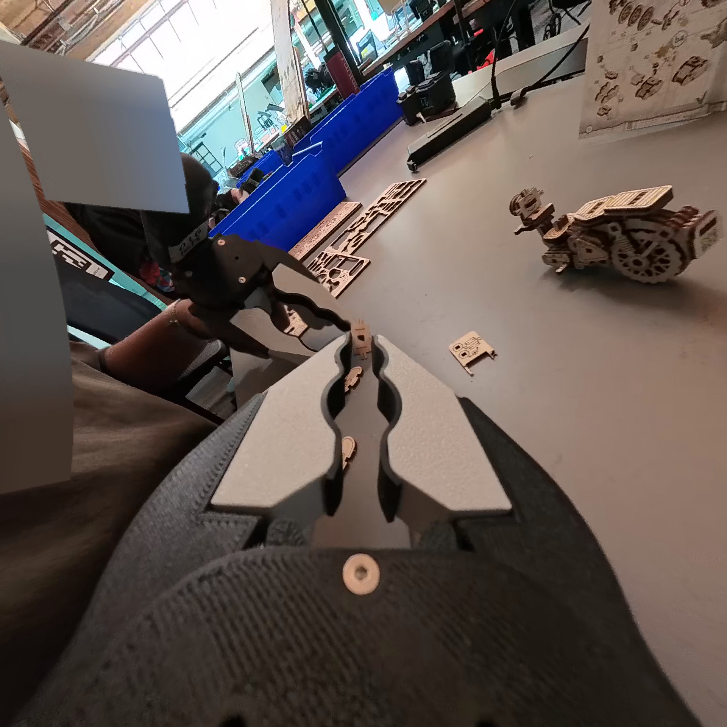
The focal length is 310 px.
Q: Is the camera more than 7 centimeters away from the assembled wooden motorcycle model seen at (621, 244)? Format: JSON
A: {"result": true}
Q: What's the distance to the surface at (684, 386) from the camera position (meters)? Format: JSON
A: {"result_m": 0.136}
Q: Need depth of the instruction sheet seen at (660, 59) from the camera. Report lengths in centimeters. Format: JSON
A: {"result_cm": 22.3}
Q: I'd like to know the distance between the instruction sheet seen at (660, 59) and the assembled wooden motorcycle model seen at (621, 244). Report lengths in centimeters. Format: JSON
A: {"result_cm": 18.7}
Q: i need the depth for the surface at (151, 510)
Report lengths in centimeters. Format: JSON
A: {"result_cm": 6.4}
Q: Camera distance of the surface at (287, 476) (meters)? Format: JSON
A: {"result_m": 0.070}
